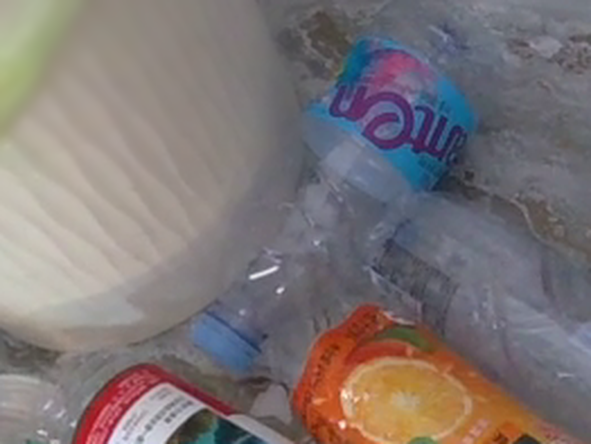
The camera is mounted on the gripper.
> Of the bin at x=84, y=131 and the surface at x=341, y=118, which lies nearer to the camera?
The bin at x=84, y=131.
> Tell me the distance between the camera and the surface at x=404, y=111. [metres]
Roughly 0.390m.
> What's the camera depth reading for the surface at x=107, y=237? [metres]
Roughly 0.376m.
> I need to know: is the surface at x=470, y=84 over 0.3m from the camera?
Yes.
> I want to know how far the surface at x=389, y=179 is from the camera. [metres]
Roughly 0.393m.
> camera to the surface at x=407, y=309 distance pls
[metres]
Roughly 0.371m.
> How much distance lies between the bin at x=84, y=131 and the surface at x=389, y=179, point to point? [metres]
Roughly 0.138m.
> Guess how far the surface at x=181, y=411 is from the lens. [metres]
Roughly 0.358m.
